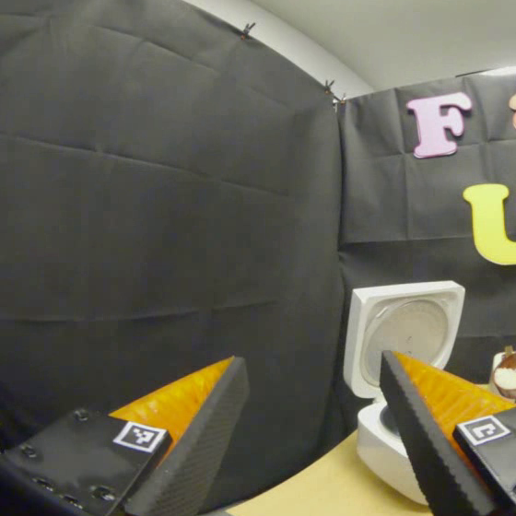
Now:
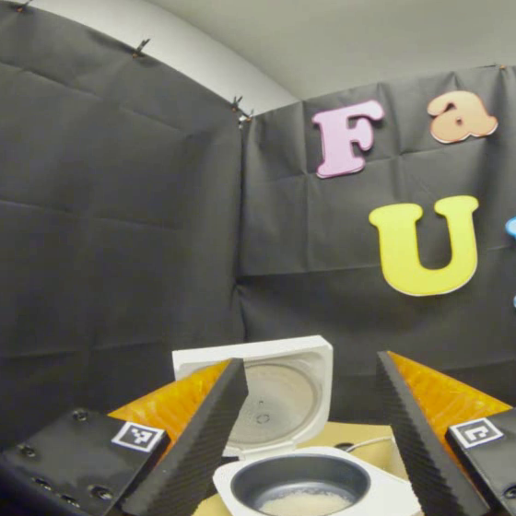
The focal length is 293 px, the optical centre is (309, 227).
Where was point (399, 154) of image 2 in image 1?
[486, 141]
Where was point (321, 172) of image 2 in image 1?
[417, 153]
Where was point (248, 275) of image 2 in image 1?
[352, 242]
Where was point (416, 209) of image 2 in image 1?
[504, 189]
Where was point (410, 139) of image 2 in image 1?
[495, 129]
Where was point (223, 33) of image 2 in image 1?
[297, 19]
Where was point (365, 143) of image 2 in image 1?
[456, 129]
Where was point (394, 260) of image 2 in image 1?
[484, 232]
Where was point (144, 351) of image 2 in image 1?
[259, 311]
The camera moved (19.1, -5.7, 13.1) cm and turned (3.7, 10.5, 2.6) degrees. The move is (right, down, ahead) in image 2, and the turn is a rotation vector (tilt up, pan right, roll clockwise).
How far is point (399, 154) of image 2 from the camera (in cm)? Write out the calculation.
In image 1: (486, 141)
Lens distortion: too large to triangulate
Depth by eye: about 102.4 cm
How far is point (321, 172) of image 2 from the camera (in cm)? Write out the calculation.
In image 1: (417, 153)
Lens distortion: too large to triangulate
Depth by eye: about 116.2 cm
